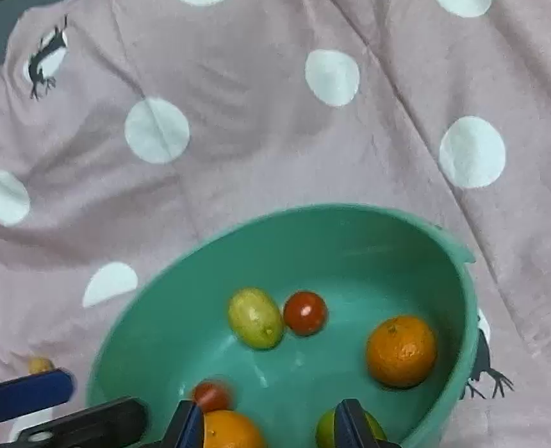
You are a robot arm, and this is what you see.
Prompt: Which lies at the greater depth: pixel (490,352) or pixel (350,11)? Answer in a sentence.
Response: Pixel (350,11) is farther.

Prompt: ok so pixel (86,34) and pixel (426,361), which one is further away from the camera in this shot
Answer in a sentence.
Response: The farther one is pixel (86,34).

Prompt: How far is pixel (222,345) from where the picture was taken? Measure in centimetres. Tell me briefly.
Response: Roughly 27.4 centimetres from the viewpoint.

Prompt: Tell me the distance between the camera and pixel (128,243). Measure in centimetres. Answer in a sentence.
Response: I'd estimate 41.6 centimetres.

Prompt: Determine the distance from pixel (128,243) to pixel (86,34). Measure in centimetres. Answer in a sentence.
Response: It comes to 24.8 centimetres.

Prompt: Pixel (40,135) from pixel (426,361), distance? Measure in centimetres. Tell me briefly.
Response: Around 42.5 centimetres.

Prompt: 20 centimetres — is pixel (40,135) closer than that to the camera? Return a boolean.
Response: false

